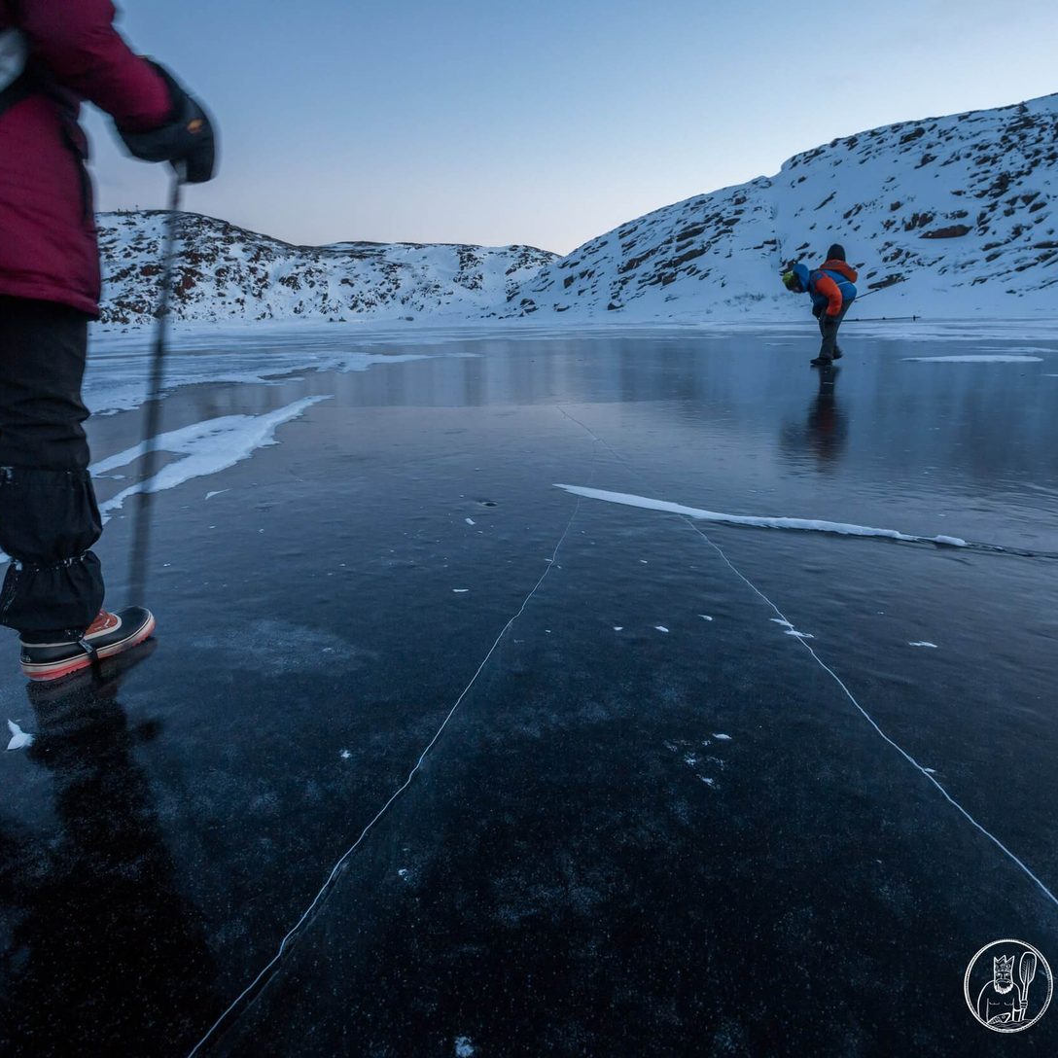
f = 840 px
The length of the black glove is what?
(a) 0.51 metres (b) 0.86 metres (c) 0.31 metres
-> c
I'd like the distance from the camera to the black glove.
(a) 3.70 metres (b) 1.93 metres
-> b
